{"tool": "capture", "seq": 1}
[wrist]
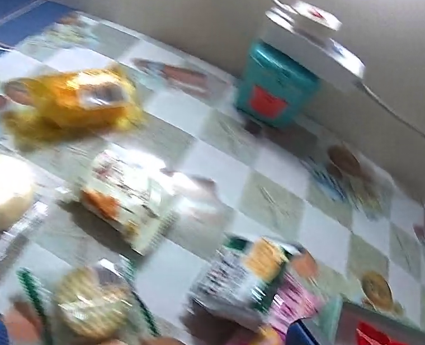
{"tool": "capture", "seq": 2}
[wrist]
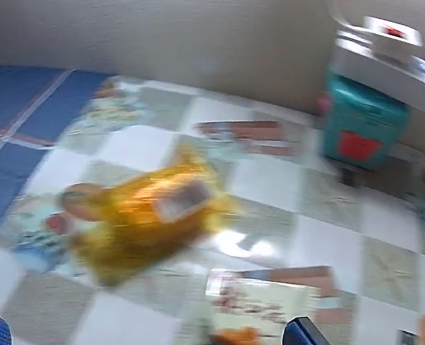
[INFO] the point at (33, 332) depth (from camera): 20.5 cm.
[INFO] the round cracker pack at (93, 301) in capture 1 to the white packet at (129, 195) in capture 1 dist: 9.1 cm.
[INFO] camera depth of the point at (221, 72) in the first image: 45.6 cm.
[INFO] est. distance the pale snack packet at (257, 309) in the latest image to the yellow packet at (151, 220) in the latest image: 9.9 cm.
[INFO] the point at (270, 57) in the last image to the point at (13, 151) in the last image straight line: 30.1 cm.
